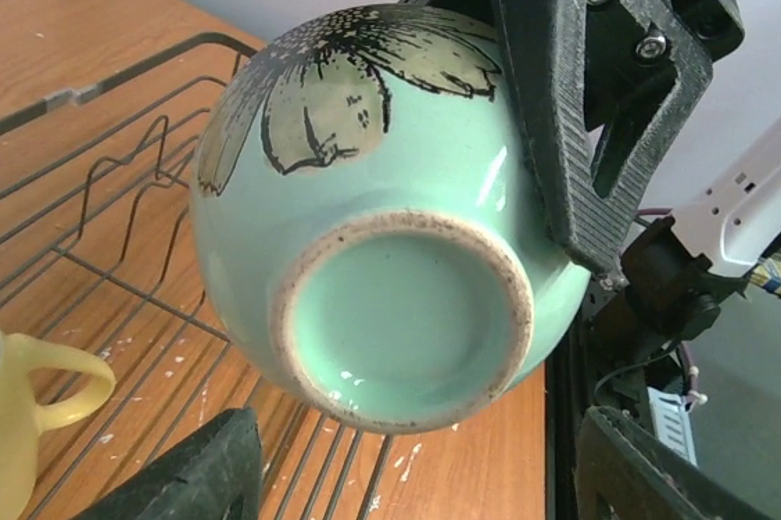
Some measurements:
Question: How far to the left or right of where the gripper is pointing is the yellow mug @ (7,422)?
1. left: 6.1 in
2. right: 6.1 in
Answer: 1

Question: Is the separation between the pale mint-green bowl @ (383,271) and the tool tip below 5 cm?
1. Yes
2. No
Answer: 1

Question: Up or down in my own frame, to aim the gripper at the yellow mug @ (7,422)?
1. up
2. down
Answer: 2

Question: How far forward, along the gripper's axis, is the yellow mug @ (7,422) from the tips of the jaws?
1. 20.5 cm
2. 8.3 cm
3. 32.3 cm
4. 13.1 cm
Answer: 2

